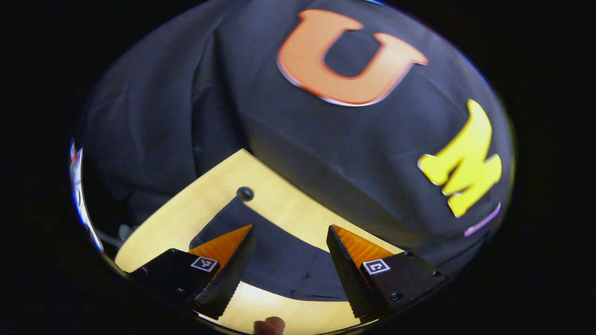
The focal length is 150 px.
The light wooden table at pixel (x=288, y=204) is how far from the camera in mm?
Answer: Estimated at 478 mm.
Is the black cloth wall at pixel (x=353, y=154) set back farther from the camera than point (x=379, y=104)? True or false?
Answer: True.
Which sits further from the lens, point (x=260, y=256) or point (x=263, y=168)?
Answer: Farther: point (x=263, y=168)
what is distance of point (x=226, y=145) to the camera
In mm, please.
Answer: It's about 586 mm away.
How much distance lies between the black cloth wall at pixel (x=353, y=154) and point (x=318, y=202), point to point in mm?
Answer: Approximately 265 mm.
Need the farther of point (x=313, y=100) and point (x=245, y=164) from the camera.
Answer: It's point (x=245, y=164).
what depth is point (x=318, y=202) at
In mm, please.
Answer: 526 mm from the camera.
